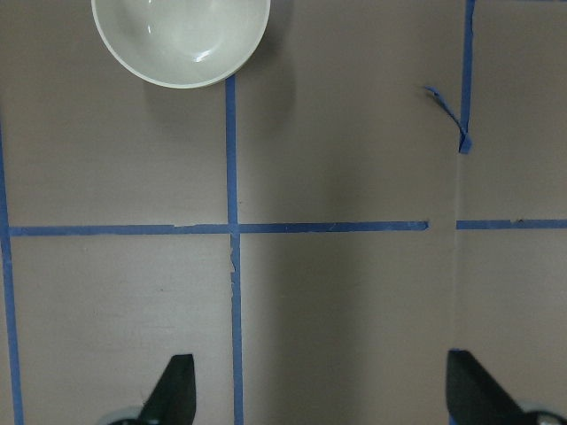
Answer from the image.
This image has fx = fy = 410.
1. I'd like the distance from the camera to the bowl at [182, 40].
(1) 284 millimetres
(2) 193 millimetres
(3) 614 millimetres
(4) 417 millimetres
4
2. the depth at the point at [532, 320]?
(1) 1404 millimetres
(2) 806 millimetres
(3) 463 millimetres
3
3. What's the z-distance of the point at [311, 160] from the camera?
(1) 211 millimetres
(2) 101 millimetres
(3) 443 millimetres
3
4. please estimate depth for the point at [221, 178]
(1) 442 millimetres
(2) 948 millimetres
1
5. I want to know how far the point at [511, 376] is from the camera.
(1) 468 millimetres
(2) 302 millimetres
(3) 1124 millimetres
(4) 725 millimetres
1
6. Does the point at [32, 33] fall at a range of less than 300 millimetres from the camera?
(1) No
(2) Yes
1
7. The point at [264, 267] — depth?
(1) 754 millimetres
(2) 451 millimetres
2
